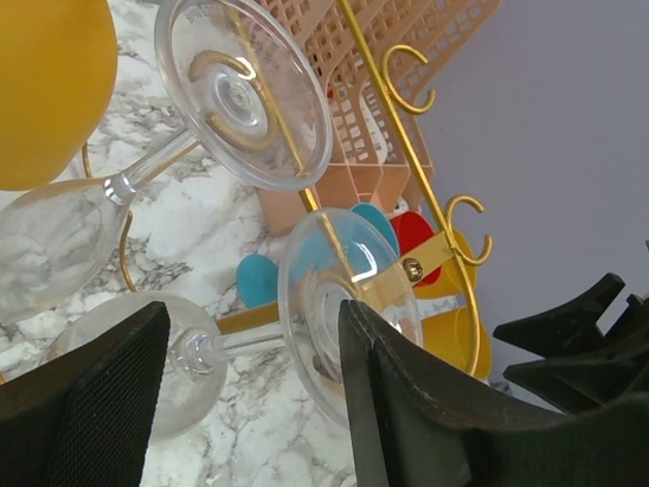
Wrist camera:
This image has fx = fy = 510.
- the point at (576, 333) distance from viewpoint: 20.4in
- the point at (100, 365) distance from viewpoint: 3.5in
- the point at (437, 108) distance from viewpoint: 38.3in
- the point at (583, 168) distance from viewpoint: 33.8in
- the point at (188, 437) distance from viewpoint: 18.6in
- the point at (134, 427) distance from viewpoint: 4.2in
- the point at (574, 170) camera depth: 34.1in
